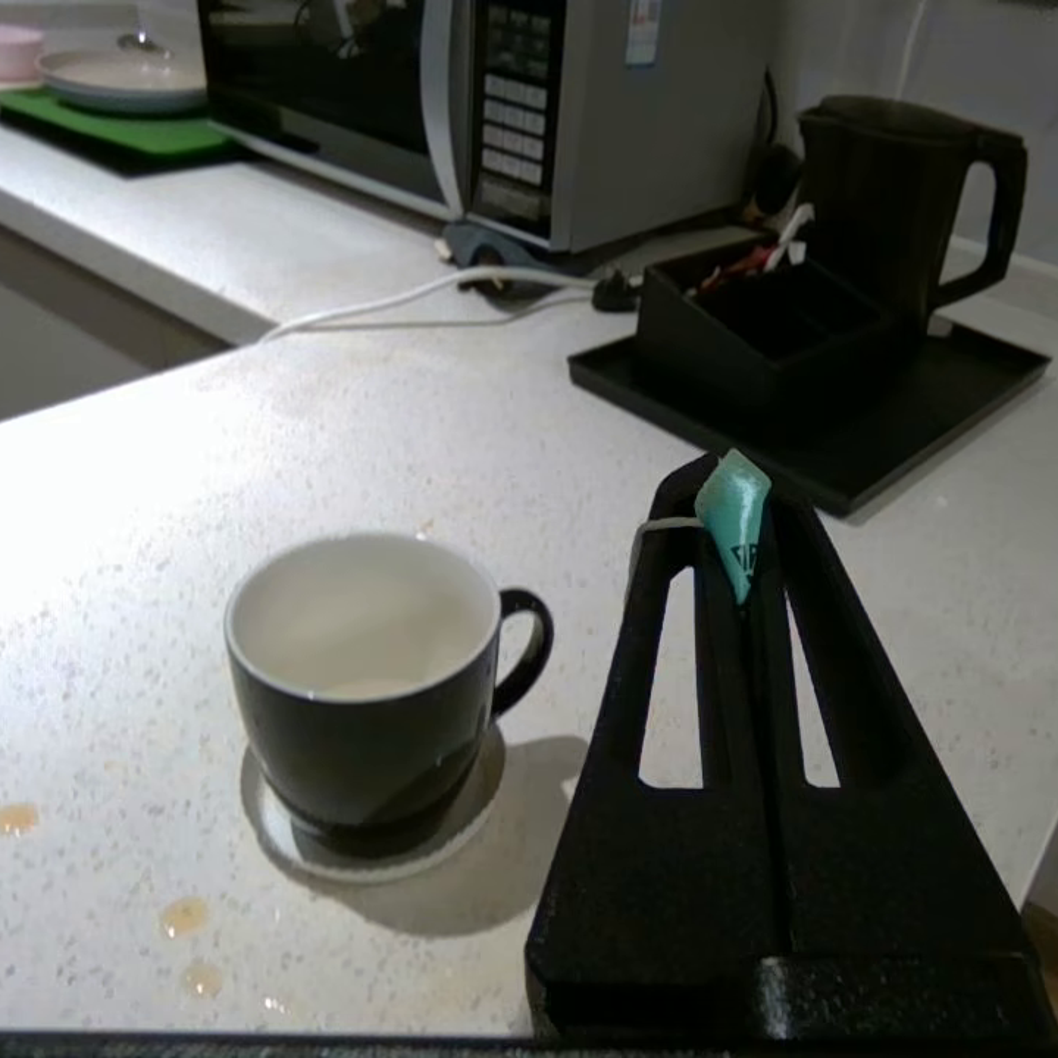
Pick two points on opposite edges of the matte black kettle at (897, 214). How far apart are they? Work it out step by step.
Actual size ≈ 18.1 cm
Opposite edges: (801, 201), (1016, 231)
Apparent size = √((1016 − 801)² + (231 − 201)²) = 217 px
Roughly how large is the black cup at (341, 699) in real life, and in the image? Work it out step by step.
Actual size ≈ 10.5 cm
Opposite edges: (278, 794), (444, 547)
Apparent size = √((444 − 278)² + (794 − 547)²) = 298 px
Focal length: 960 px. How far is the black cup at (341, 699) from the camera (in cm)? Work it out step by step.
Depth = focal length × actual size ÷ apparent size = 960 × 10.5 ÷ 298 = 33.8 cm
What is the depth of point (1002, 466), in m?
0.68
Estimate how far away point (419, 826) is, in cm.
35.7
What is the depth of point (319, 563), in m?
0.35
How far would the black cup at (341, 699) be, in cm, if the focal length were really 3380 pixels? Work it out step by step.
Depth = focal length × actual size ÷ apparent size = 3380 × 10.5 ÷ 298 = 119.1 cm
